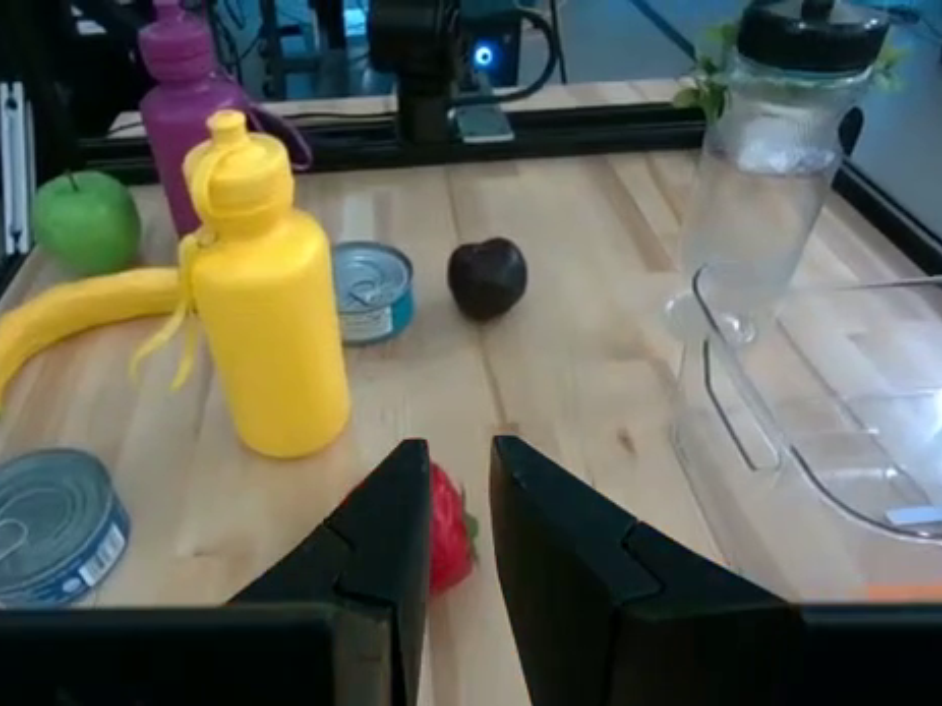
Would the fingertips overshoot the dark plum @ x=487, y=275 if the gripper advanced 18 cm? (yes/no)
no
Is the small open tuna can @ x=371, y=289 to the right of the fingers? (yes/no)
no
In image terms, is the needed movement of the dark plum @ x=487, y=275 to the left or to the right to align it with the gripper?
left
